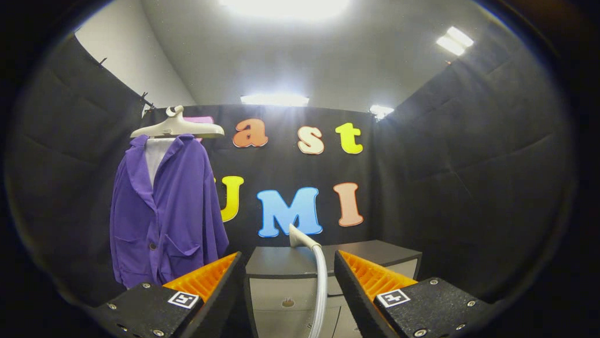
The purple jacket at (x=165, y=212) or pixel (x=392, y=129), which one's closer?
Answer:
The purple jacket at (x=165, y=212) sits closer.
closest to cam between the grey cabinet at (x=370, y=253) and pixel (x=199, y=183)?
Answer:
Pixel (x=199, y=183) is nearer.
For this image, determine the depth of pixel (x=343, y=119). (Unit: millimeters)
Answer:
It's 1349 mm away.
